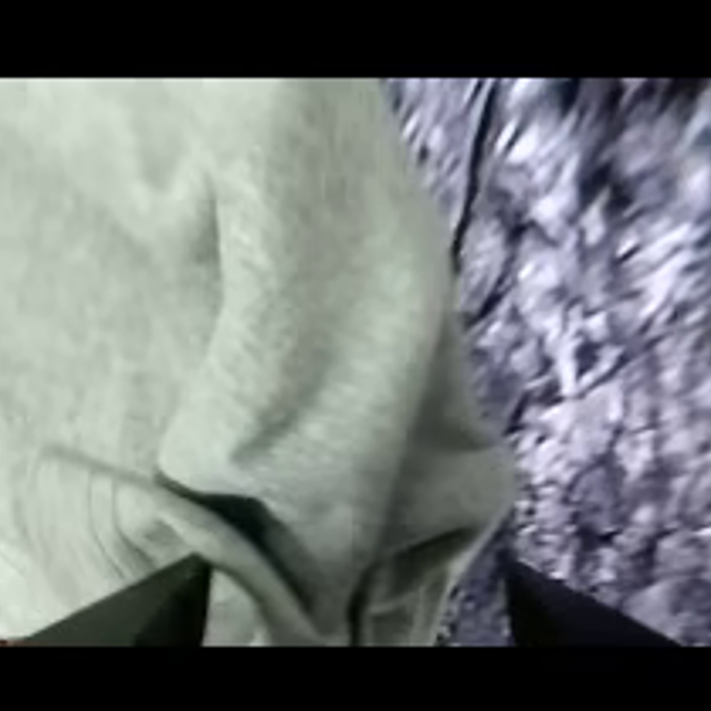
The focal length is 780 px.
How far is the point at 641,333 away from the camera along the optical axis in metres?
0.199

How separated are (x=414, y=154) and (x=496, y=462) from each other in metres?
0.084

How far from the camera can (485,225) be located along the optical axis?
20.4 centimetres

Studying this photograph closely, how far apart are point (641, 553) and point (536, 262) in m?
0.082

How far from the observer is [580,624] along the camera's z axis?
0.486 ft

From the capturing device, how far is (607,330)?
0.201 m

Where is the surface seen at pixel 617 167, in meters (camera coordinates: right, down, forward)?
(0.062, -0.044, 0.193)

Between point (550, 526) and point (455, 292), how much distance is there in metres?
0.069

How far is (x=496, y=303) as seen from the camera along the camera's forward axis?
207 mm

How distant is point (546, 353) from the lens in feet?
0.675

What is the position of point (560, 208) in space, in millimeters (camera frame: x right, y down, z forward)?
(50, -36, 198)

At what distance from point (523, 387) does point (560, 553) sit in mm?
48

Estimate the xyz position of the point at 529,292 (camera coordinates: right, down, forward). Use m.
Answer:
(0.044, -0.016, 0.204)

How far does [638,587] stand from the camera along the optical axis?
0.692 feet

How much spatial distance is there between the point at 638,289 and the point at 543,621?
0.085m

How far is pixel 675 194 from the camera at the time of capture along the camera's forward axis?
0.191 m

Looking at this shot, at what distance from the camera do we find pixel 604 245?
0.197 metres

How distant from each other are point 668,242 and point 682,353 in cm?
2.7
